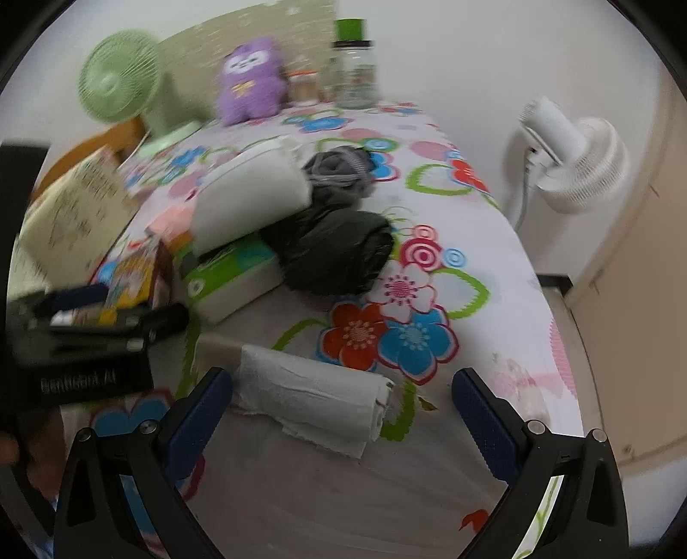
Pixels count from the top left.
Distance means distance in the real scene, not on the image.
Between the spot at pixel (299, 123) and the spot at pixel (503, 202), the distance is 653 mm.
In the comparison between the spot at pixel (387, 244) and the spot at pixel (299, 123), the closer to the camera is the spot at pixel (387, 244).
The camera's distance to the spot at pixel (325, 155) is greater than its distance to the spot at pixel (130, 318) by 83 mm.
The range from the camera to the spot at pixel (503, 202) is 674 mm.
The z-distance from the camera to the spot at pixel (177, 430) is 61 mm.
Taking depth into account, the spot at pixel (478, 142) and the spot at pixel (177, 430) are 766 mm apart.
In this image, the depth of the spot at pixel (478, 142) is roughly 539 mm.
